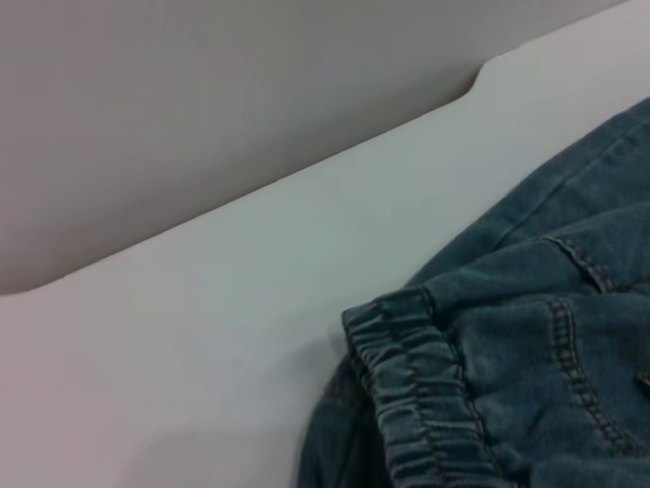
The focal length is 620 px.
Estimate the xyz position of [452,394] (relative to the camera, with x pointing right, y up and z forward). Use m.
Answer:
(0.054, -0.060, 0.249)

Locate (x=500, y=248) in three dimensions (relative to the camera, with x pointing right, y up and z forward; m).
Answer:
(0.096, -0.001, 0.325)

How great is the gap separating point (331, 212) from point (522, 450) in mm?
174

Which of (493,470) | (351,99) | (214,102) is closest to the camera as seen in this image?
(493,470)

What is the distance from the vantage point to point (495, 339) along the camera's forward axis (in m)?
0.27

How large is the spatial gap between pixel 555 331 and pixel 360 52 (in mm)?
209

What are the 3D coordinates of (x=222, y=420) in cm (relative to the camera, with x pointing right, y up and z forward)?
(-4.3, -7.9, 28.1)

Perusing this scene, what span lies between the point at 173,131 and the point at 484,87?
23.5 centimetres

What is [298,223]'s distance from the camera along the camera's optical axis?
35.9 centimetres

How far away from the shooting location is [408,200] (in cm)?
37.4

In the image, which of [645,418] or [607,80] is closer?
[645,418]

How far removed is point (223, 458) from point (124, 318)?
0.09 m

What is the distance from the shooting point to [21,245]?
333 millimetres

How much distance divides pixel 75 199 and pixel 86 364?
0.297 ft

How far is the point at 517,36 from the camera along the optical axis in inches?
18.77

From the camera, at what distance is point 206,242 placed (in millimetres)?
348

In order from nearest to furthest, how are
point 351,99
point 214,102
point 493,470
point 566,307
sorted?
point 493,470
point 566,307
point 214,102
point 351,99

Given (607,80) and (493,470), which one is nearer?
(493,470)

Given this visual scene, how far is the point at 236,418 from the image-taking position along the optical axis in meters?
0.28

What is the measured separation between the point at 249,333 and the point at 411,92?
0.23 meters

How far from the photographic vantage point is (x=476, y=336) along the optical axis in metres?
0.27

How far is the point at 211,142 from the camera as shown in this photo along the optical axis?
0.36 meters

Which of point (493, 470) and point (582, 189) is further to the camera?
point (582, 189)
